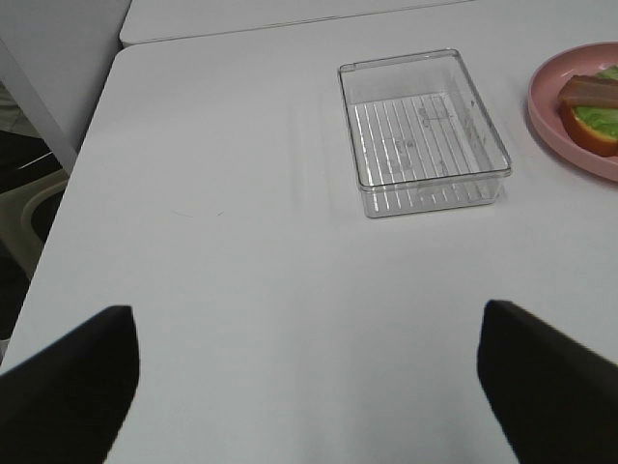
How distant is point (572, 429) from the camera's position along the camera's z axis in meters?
0.084

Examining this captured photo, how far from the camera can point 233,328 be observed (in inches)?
15.44

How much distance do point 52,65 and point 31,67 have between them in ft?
0.140

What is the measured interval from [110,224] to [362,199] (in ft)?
0.829

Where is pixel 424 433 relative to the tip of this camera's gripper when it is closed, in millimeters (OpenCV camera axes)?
(79, 119, 204)

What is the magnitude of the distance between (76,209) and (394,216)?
1.068ft

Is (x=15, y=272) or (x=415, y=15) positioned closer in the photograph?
(x=415, y=15)

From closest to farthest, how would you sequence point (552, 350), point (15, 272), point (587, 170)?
point (552, 350)
point (587, 170)
point (15, 272)

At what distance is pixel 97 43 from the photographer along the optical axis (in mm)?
648

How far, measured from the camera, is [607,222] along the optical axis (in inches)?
16.55

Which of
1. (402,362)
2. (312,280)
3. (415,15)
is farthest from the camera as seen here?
(415,15)

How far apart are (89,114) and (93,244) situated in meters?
0.225

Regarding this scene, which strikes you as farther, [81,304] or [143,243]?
[143,243]

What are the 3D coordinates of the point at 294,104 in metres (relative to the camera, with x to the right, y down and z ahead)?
(-0.016, -0.127, 0.573)

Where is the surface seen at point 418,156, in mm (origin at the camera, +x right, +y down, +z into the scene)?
(116, -57, 497)

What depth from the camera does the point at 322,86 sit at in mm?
591

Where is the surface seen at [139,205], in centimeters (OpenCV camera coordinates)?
(-17.3, -0.6, 49.3)

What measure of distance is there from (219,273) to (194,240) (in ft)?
0.160

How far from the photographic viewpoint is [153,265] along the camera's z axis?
442 millimetres

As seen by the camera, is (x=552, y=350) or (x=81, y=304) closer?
(x=552, y=350)

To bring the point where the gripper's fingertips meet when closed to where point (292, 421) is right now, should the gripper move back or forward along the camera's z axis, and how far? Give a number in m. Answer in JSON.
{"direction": "forward", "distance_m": 0.219}

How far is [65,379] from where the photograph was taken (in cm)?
8.7

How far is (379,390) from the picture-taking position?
0.347 metres

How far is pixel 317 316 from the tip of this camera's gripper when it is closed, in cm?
27.5

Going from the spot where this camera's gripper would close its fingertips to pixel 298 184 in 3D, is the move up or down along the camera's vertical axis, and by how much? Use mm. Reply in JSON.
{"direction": "up", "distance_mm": 59}

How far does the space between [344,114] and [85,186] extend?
11.71 inches

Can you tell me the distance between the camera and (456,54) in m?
0.514
